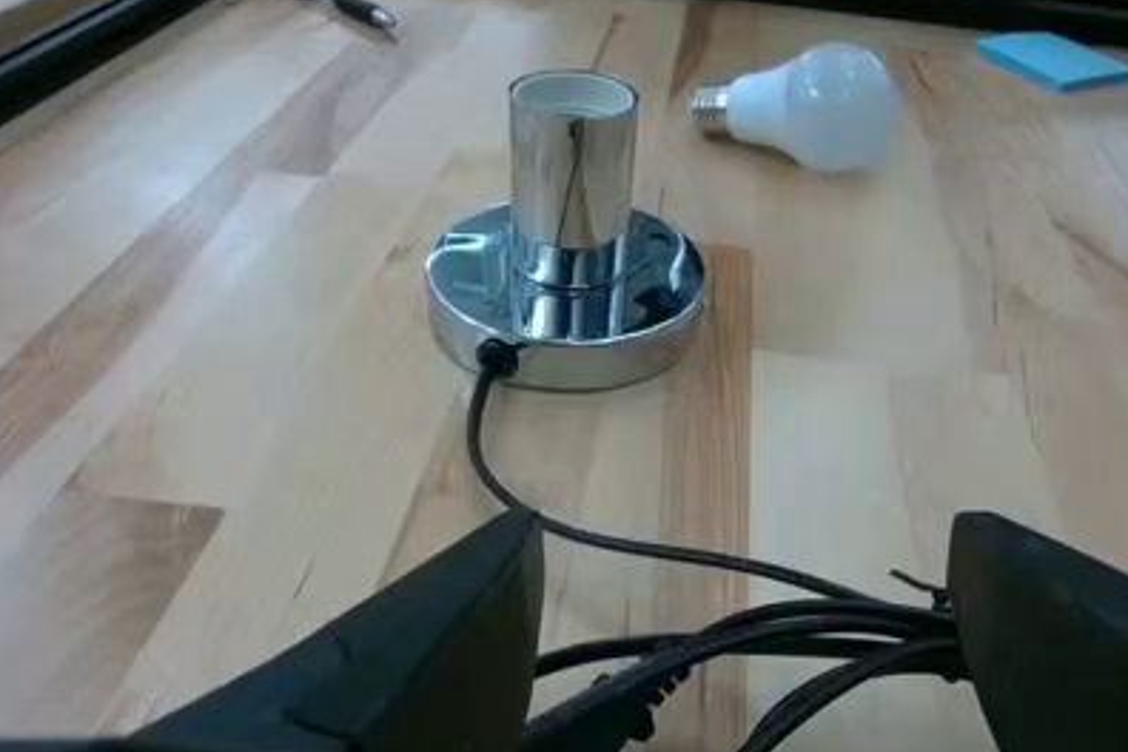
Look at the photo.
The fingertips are 10.5cm off the table.
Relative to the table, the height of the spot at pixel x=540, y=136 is 7.1cm.
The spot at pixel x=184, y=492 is 0.0cm above the table.
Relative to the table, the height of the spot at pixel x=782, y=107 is 2.9cm.
